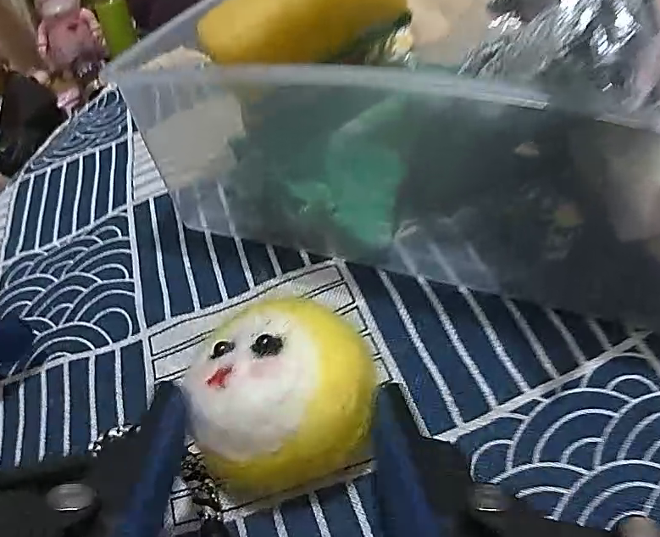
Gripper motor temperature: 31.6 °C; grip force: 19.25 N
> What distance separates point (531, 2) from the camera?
It's roughly 4 inches from the lens.
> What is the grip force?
19.25 N
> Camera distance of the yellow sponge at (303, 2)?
5 inches from the camera.
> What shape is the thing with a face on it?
Round, like a ball.
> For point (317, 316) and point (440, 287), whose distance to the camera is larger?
Point (440, 287) sits farther back.
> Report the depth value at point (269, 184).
Maybe 6 inches.
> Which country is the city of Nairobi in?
Kenya
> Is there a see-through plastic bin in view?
Yes, there is.
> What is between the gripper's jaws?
A round yellow and white object with a painted face is between the jaws.
